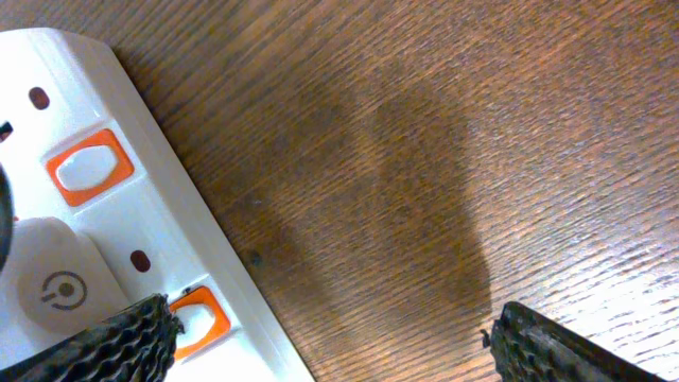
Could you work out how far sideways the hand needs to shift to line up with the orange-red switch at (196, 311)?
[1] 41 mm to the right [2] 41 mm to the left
2
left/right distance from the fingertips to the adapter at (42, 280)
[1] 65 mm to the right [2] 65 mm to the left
2
